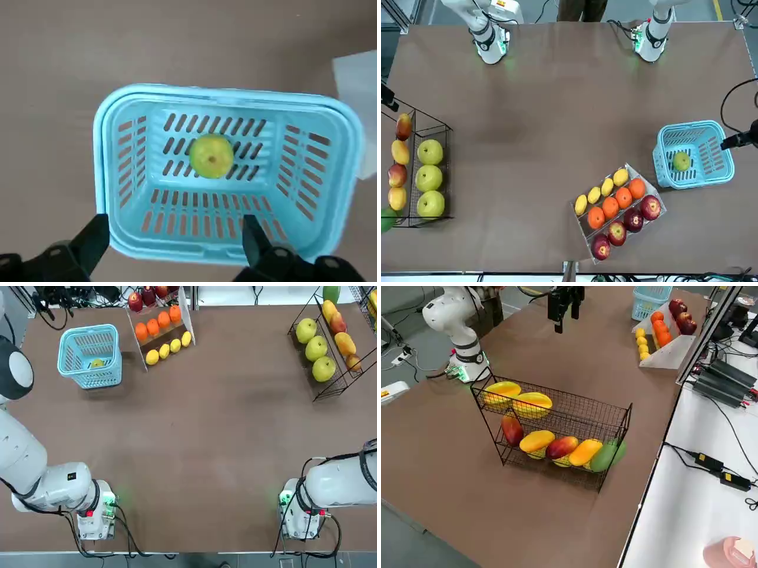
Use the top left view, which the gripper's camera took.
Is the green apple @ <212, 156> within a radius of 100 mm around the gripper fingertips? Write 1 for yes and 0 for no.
0

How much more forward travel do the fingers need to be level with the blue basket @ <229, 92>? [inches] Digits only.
4.8

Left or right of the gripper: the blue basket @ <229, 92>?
right

